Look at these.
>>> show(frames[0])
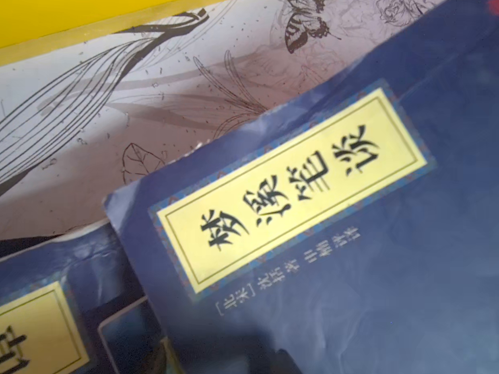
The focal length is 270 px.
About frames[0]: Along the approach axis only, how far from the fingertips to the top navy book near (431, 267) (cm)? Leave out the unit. 1.3
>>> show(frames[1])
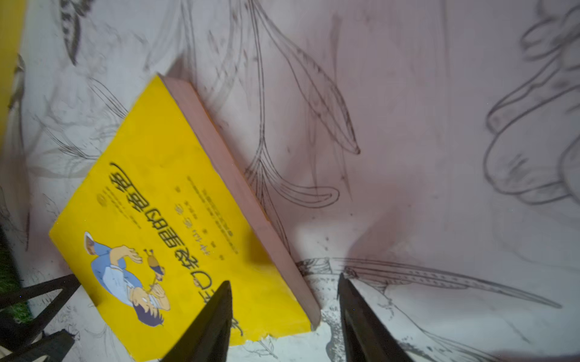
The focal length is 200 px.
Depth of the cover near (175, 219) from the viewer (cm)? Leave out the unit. 12.1
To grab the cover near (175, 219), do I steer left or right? left
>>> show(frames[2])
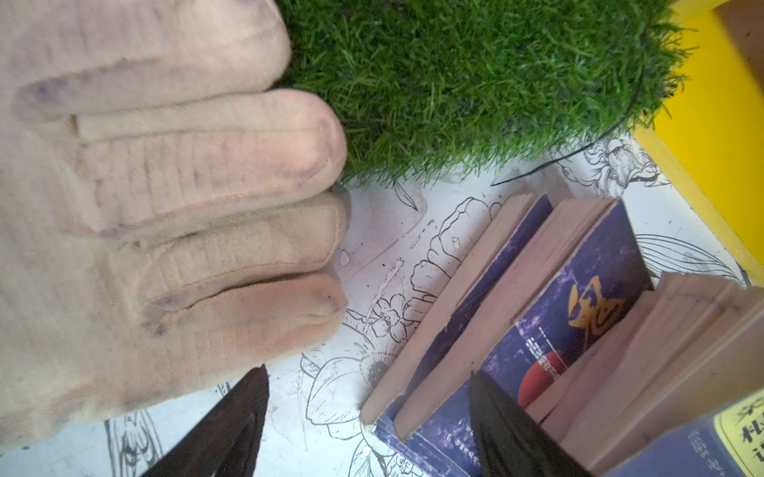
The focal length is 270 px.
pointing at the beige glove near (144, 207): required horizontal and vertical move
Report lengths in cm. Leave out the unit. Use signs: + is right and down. (-6.9, -5.6)
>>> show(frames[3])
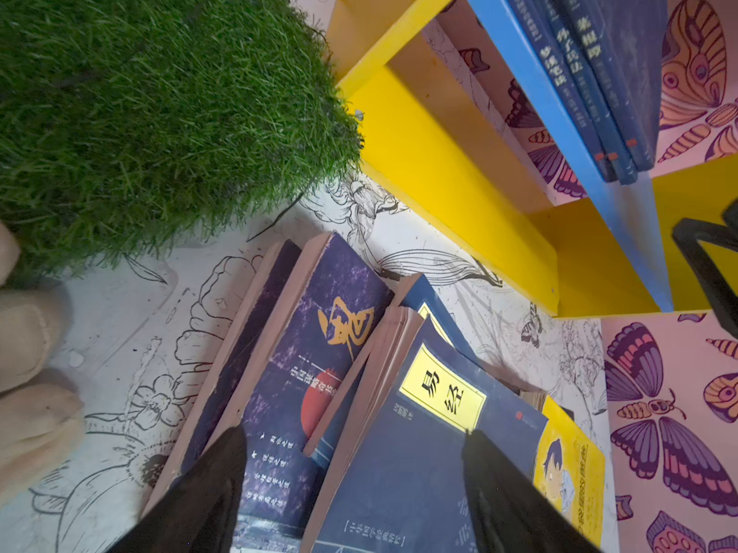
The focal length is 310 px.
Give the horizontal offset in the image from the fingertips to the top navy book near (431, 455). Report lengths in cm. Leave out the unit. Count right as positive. 5.3
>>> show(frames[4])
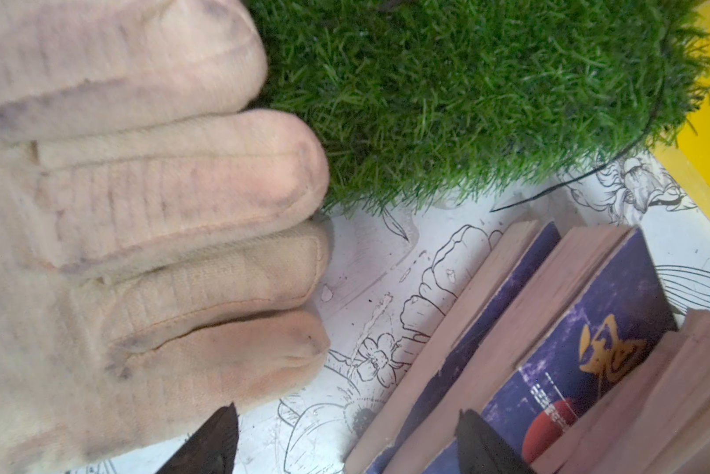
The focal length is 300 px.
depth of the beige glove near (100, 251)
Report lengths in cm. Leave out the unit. 8.6
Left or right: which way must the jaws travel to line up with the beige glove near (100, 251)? left
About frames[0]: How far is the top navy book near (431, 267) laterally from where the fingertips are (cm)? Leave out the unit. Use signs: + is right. 7.6
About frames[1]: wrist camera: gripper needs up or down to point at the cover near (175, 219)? up
